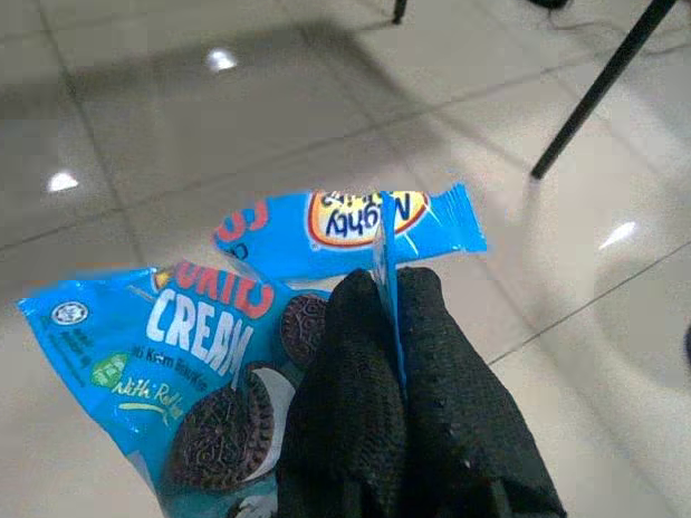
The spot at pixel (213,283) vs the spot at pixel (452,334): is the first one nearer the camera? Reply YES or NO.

NO.

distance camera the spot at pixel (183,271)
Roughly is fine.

Somewhere near 137 mm.

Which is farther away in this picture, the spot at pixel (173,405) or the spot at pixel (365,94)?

The spot at pixel (365,94) lies farther out.

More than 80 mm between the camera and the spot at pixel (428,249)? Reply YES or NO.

YES.

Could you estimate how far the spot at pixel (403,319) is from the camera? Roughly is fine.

About 73 mm from the camera.

